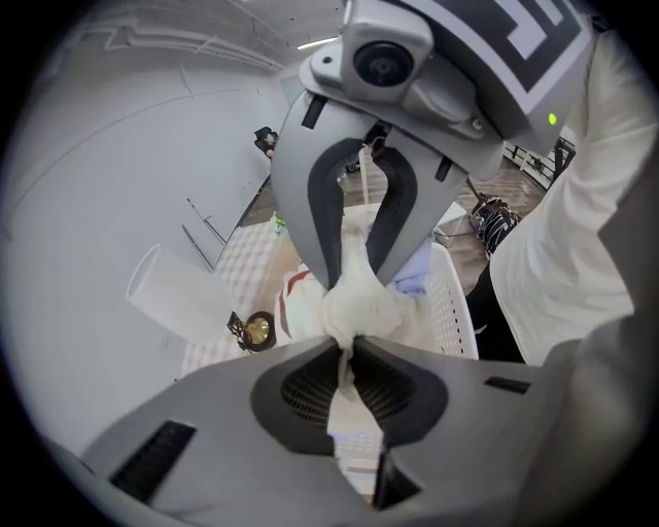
closer one (the surface at (x=472, y=206), the cream-white cloth seen at (x=360, y=303)): cream-white cloth seen at (x=360, y=303)
camera range to the surface at (x=243, y=162) (meters): 2.21
the surface at (x=465, y=288) to the cream-white cloth seen at (x=360, y=303) dist (meters): 1.48
estimated depth of the surface at (x=470, y=275) (meters): 1.15
spatial distance the surface at (x=443, y=325) to the surface at (x=233, y=175) (meters): 2.99
farther of the surface at (x=443, y=325) and the surface at (x=233, y=175): surface at (x=233, y=175)
estimated 3D distance, the surface at (x=243, y=162) to the surface at (x=470, y=275) (meters): 3.58
3D distance between the surface at (x=209, y=242) and the surface at (x=472, y=206) (meters): 3.34
